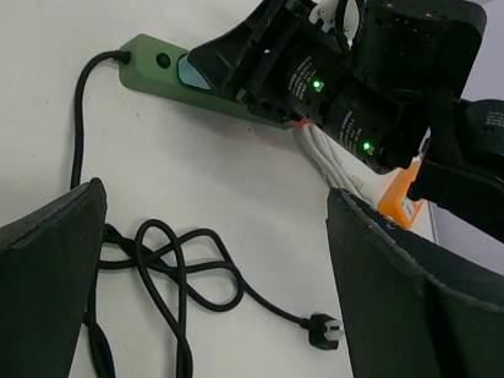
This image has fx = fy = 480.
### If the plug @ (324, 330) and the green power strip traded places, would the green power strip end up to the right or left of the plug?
right

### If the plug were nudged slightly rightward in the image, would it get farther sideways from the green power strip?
yes

